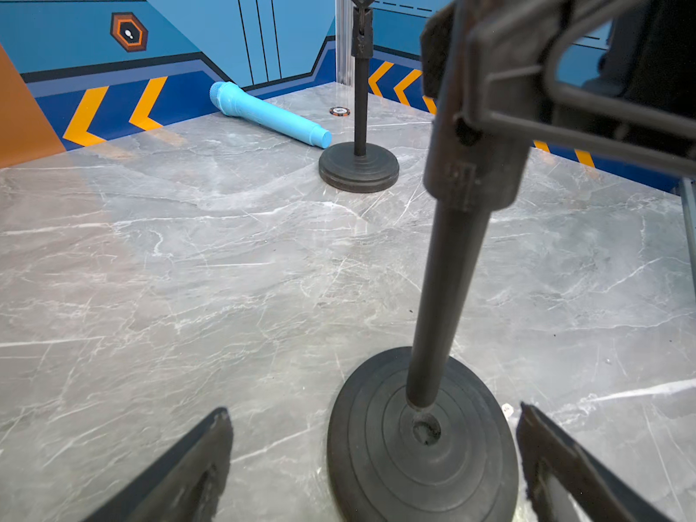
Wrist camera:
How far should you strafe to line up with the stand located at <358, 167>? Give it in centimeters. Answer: Left: 2.5cm.
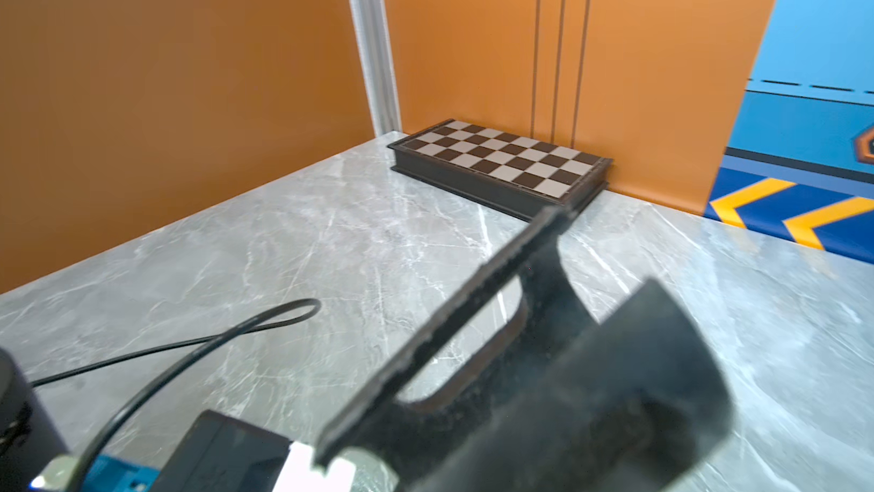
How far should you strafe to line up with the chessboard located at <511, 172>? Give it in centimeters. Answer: Right: 2.3cm.
